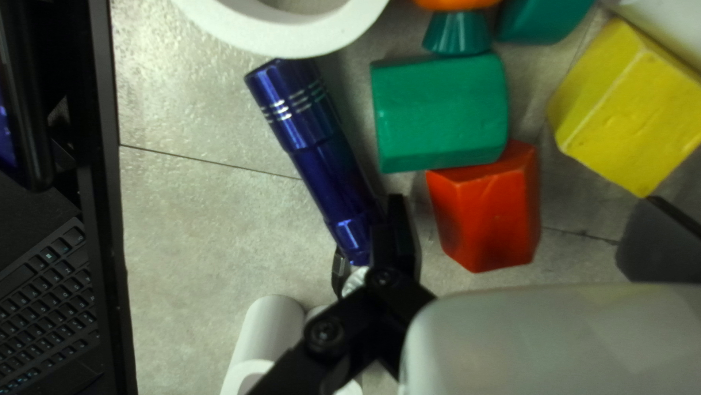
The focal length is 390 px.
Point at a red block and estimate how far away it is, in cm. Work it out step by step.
Position in the image: (485, 211)
Endpoints: (436, 221), (539, 196)
Apparent size = √((539 - 436)² + (221 - 196)²) = 106 px
Actual size ≈ 3.8 cm
Depth = focal length · actual size / apparent size = 390 · 3.8 / 106 = 14.0 cm
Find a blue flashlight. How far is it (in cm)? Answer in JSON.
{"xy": [318, 160], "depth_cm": 14.2}
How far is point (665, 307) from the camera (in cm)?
7.7
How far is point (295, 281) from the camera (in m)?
0.198
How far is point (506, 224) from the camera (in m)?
0.139
